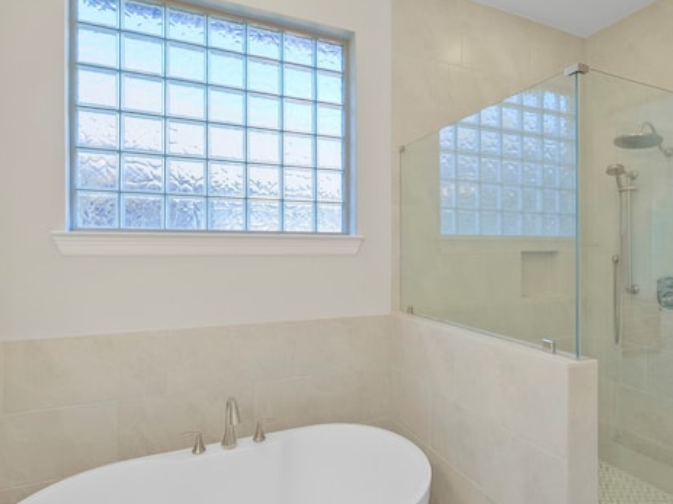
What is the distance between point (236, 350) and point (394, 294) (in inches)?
32.7

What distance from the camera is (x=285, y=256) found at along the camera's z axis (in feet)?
6.35

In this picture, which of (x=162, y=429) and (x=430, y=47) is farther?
(x=430, y=47)

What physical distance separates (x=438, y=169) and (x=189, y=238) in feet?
3.89

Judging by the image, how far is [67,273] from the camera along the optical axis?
167 cm

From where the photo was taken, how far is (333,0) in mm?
2008

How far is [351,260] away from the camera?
204 centimetres

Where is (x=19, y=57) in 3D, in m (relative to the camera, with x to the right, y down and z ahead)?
(-1.17, -0.73, 1.61)

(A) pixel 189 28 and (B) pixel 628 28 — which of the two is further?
(B) pixel 628 28

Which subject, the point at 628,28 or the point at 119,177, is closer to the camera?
the point at 119,177

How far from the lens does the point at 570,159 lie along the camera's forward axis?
4.39 ft

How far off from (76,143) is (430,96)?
1695 mm

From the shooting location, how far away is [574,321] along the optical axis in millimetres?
1266

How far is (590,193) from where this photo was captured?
148cm

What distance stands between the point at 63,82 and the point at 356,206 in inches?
50.9

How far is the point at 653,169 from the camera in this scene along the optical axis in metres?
1.71

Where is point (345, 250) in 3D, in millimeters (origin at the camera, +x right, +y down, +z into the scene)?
(54, -9, 2022)

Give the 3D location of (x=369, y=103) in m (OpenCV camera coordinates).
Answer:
(0.18, -0.77, 2.06)

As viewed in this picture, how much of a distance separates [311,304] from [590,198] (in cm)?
131

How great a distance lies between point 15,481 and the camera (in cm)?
164

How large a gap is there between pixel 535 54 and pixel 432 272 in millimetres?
1665
